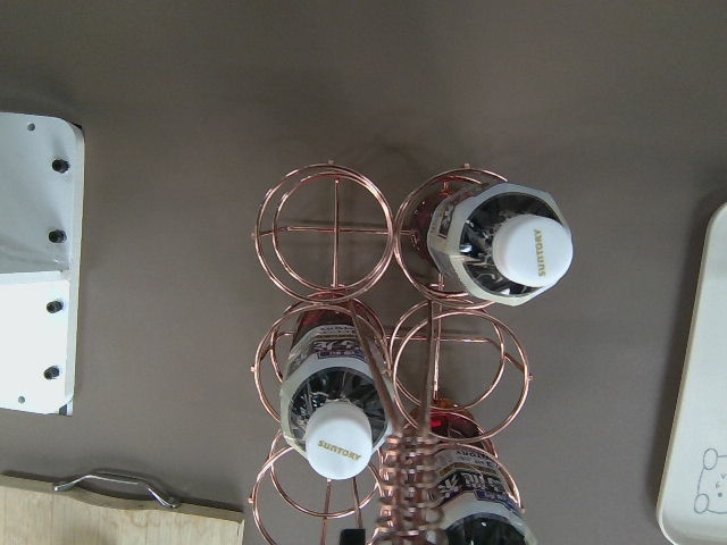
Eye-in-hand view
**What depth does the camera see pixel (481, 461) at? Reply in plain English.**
In camera coordinates, pixel (481, 461) has a depth of 34.8 centimetres.

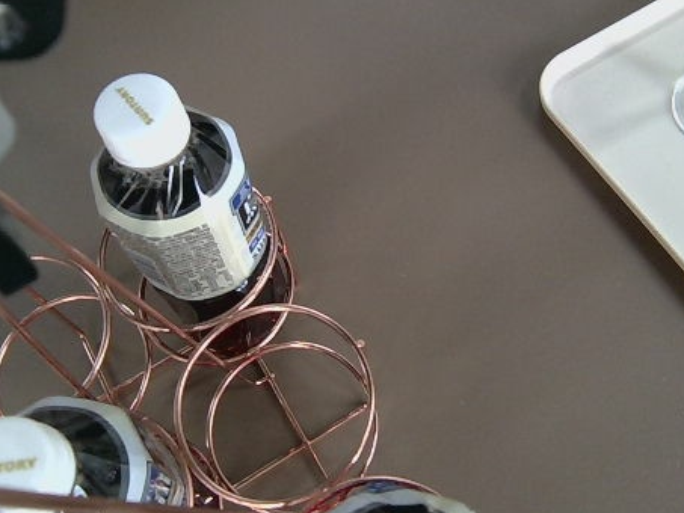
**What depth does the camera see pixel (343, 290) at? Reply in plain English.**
In camera coordinates, pixel (343, 290) has a depth of 43.4 centimetres.

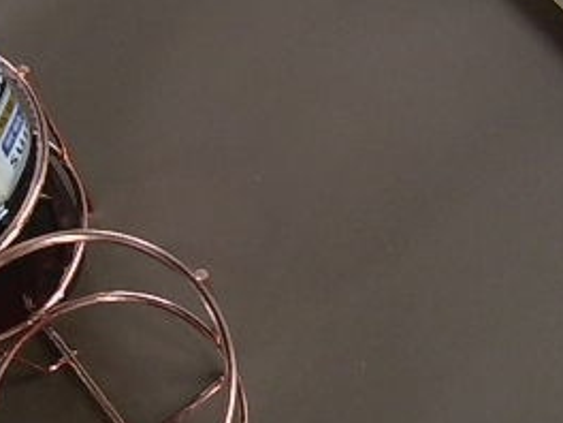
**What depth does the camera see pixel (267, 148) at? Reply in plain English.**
In camera coordinates, pixel (267, 148) has a depth of 40.0 centimetres.

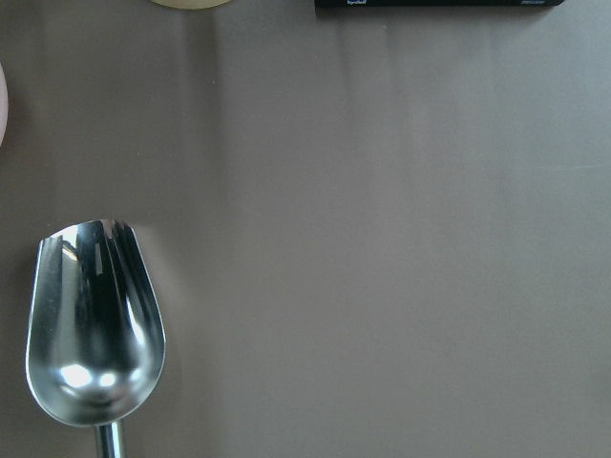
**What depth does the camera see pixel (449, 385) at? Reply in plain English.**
In camera coordinates, pixel (449, 385) has a depth of 36.3 centimetres.

